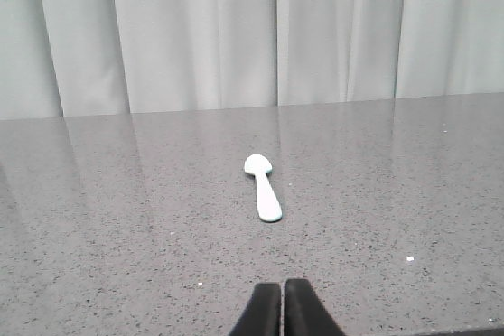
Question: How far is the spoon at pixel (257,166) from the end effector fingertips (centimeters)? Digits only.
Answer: 40.3

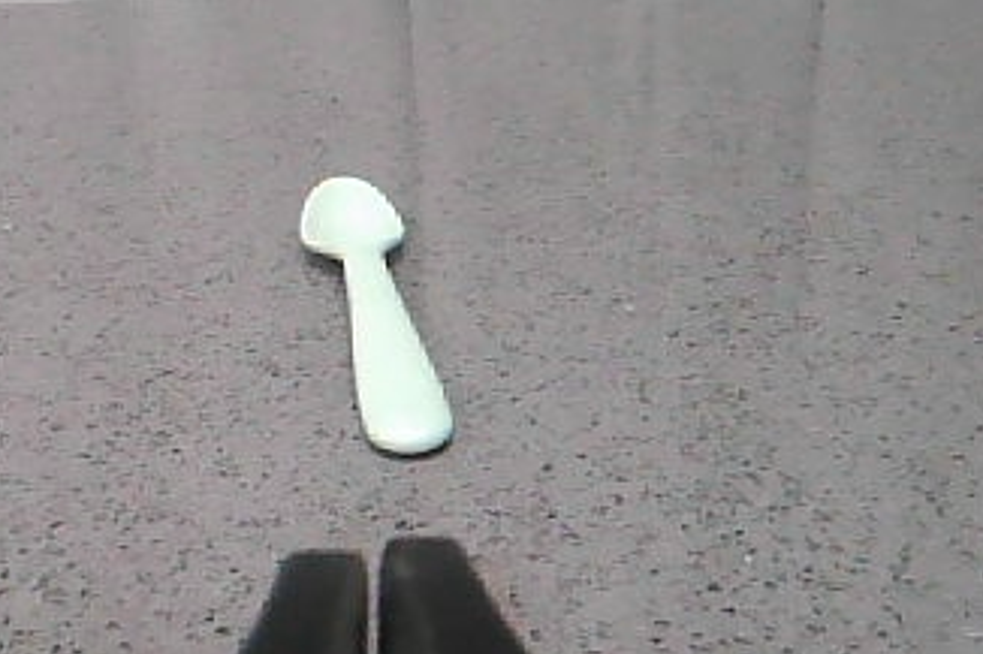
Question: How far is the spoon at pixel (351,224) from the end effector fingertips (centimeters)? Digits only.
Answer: 34.8

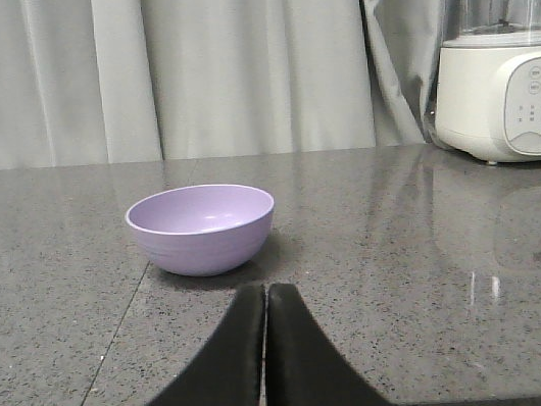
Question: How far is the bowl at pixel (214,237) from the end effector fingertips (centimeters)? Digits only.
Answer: 28.7

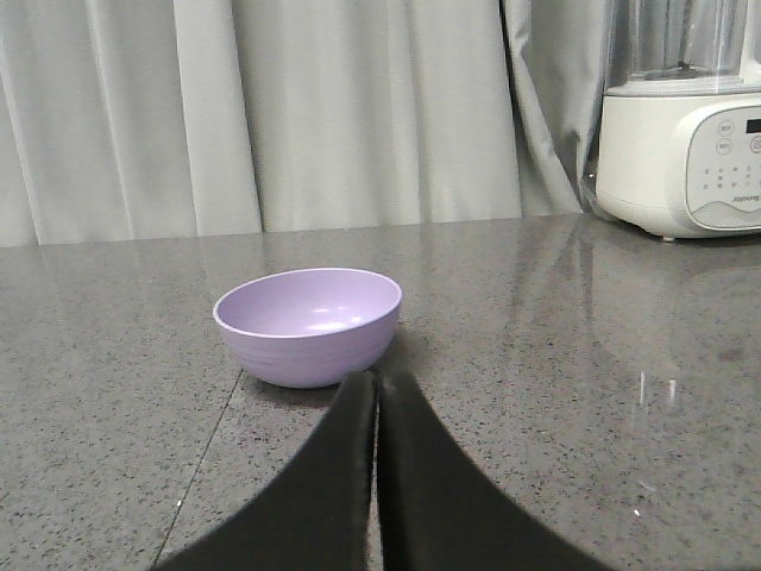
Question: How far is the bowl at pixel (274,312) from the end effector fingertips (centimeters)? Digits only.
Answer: 35.9

